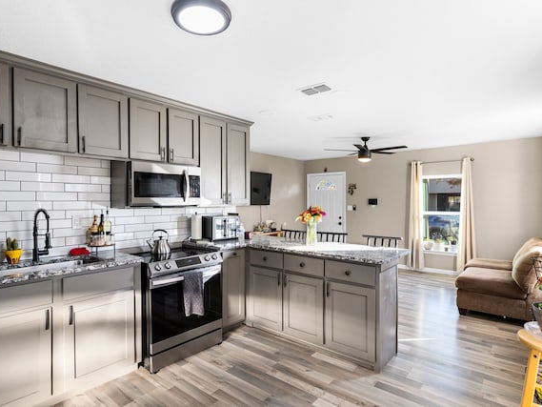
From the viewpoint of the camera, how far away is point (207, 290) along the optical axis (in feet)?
10.3

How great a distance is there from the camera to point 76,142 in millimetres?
2632

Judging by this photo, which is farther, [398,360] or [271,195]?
[271,195]

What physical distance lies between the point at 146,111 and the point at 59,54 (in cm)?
93

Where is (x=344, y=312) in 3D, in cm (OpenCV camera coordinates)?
(65, 97, 290)

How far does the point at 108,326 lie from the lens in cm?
251

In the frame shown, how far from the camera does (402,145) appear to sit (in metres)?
6.04

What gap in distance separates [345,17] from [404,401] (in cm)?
261

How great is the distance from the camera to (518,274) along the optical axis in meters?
3.82

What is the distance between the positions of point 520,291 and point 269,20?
4099 millimetres

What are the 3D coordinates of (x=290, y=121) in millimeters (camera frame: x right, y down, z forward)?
(245, -1076, 4229)

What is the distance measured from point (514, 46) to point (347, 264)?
1990 millimetres

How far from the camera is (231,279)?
11.5 feet

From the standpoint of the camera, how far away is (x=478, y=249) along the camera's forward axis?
597 centimetres

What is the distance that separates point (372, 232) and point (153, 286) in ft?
18.4

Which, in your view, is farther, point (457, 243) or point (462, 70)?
point (457, 243)

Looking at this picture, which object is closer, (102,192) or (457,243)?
(102,192)

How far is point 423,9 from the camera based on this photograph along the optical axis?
1.79 meters

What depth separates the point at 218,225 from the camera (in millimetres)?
3773

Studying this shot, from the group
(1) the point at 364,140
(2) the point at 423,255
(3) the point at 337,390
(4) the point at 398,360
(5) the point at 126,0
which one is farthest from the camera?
(2) the point at 423,255

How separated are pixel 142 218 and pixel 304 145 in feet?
11.7

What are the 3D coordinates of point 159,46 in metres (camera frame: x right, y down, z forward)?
(-0.76, -1.07, 2.17)

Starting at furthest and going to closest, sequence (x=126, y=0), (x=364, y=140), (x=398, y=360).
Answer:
1. (x=364, y=140)
2. (x=398, y=360)
3. (x=126, y=0)
